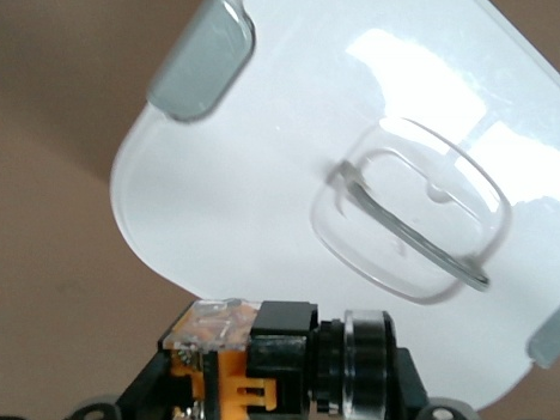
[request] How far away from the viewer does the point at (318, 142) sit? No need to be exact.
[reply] 26 centimeters
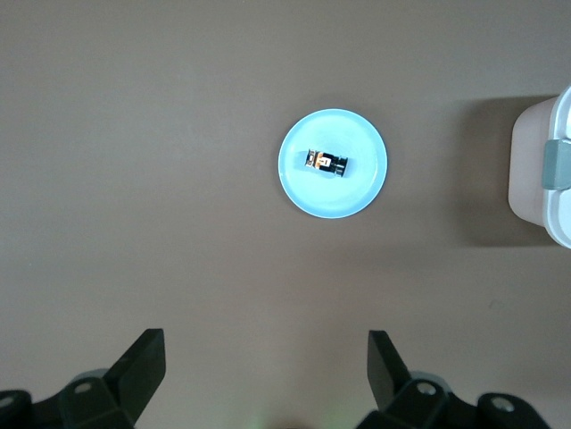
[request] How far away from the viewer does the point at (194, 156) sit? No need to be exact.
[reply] 62 centimeters
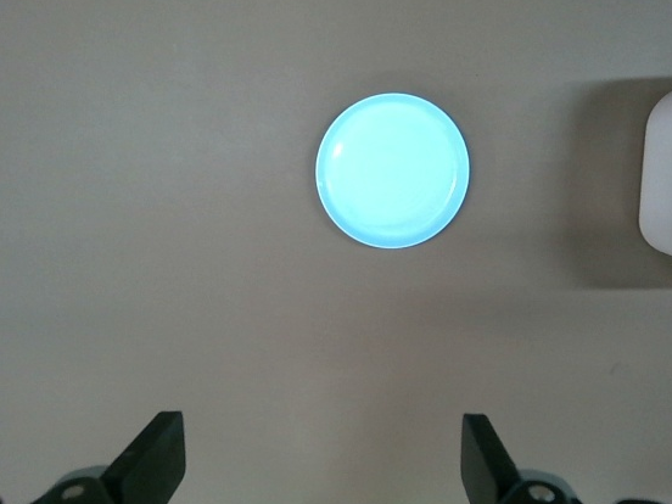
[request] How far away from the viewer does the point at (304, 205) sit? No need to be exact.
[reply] 61 centimeters
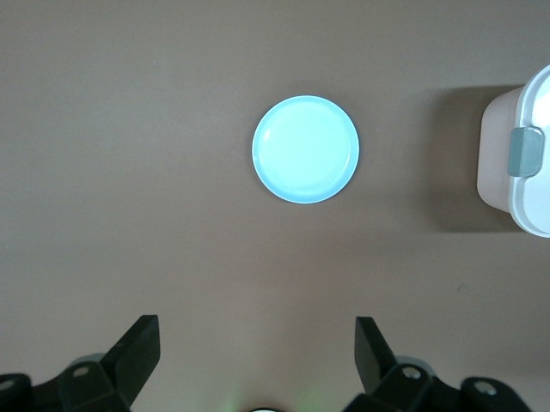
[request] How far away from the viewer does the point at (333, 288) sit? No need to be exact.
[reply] 64 centimeters
